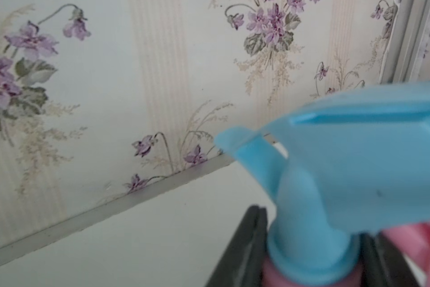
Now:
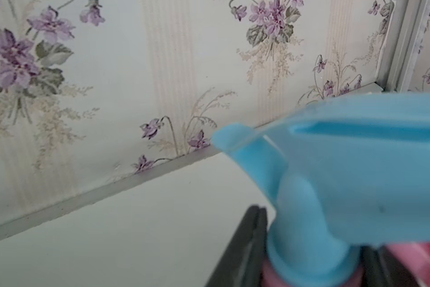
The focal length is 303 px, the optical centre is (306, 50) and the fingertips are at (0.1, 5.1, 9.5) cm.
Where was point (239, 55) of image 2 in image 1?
[237, 66]
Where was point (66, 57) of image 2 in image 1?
[49, 74]
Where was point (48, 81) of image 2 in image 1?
[30, 101]
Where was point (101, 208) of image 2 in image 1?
[90, 235]
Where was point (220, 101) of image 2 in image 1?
[217, 114]
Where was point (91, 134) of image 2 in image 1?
[79, 155]
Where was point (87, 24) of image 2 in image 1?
[71, 39]
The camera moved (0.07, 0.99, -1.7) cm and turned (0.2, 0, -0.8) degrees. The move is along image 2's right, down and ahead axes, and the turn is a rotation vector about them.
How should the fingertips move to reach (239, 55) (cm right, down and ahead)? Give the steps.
In image 1: (237, 66)
Lens distortion: small, but non-square pixels can throw off triangulation
Depth by eye ≈ 33.7 cm
Right of the camera = (x - centre x) * depth / focal length = (239 - 306) * 33.7 / 303 = -7.5 cm
Down from the camera = (y - centre y) * depth / focal length = (55 - 50) * 33.7 / 303 = 0.6 cm
From the fingertips = (right, down, depth) - fingertips = (-7.5, 0.6, 33.7) - (0.1, 5.1, 9.5) = (-7.6, -4.5, 24.2) cm
Would the fingertips close on that exact spot? no
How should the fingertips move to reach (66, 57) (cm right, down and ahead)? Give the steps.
In image 1: (49, 74)
Lens distortion: small
Without the rotation = (49, 74) rotated by (-0.2, 0, 0.8) degrees = (49, 71)
Parallax in x = 49 - 66 = -17 px
Pixels from centre = 49 - 306 = -257 px
Depth = (focal length * move right - pixels from centre * move ahead) / parallax = (303 * 0.07 - (-257) * (-1.7)) / (-17) = (21.21 - 436.9) / (-17) = -415.69 / (-17) = 24.5 cm
Right of the camera = (x - centre x) * depth / focal length = (66 - 306) * 24.5 / 303 = -19.4 cm
Down from the camera = (y - centre y) * depth / focal length = (57 - 50) * 24.5 / 303 = 0.6 cm
From the fingertips = (right, down, depth) - fingertips = (-19.4, 0.6, 24.5) - (0.1, 5.1, 9.5) = (-19.5, -4.5, 15.0) cm
Would the fingertips close on that exact spot? no
